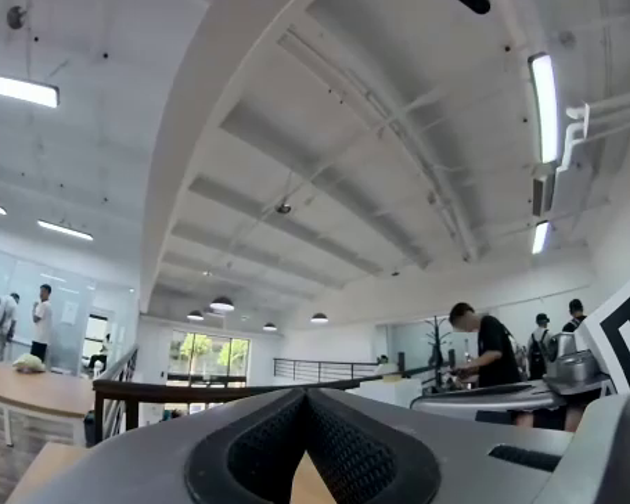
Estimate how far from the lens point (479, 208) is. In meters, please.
3.234m

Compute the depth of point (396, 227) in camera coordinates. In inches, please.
164.1in

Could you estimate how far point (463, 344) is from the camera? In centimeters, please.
432.9cm

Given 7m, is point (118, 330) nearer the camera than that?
Yes

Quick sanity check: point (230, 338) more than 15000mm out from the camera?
No

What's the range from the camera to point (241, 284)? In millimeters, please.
5852mm

